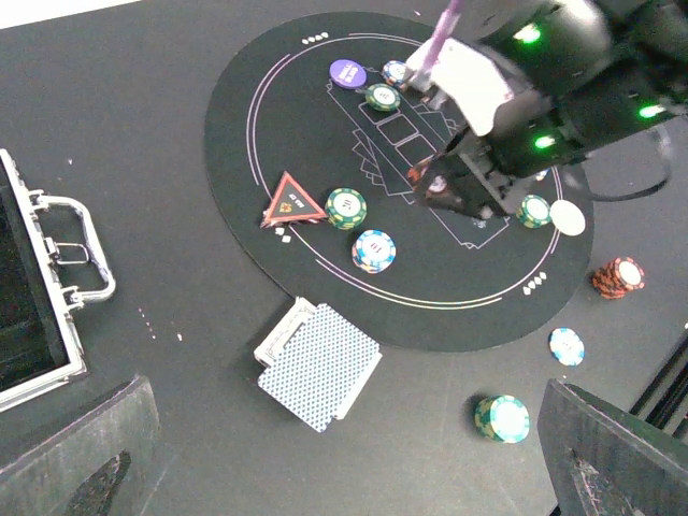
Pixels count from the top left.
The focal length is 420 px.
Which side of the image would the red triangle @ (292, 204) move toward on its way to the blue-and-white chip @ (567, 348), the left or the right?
right

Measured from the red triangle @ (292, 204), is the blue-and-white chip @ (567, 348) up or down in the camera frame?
down

